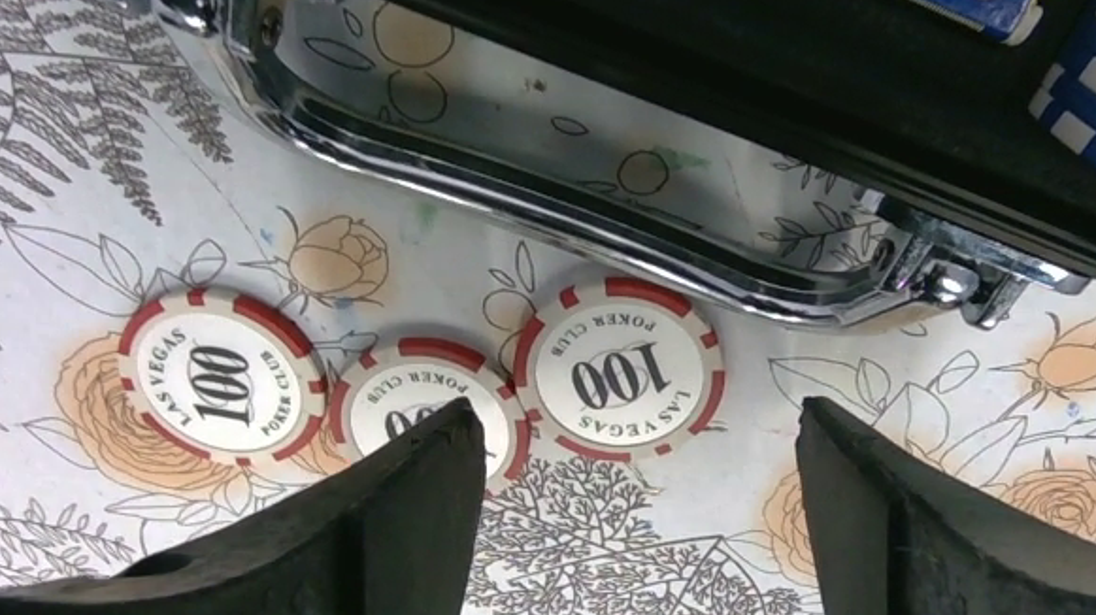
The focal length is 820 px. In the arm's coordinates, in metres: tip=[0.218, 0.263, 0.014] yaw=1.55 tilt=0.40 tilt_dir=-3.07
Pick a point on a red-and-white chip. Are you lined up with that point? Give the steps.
Red-and-white chip: at (223, 378)
Spot straight below the gripper: (643, 387)
Offset right in the picture ≈ -0.082 m
Offset up in the picture ≈ 0.002 m
Picture right, in the arm's axes = (cos(yaw), sin(yaw)) = (cos(1.55), sin(1.55)) = (0.021, 1.000)
Picture up, in the arm's axes = (-sin(yaw), cos(yaw)) = (-1.000, 0.021)
Move = offset right * picture right + offset up * picture up = -0.082 * (0.021, 1.000) + 0.002 * (-1.000, 0.021) = (-0.004, -0.082) m
New position = tip + move = (0.218, 0.263) + (-0.004, -0.082) = (0.214, 0.181) m
Distance to move = sqrt((-0.004)^2 + (-0.082)^2) = 0.082 m
Lined up (within 0.02 m)? 0.082 >= 0.02, so no
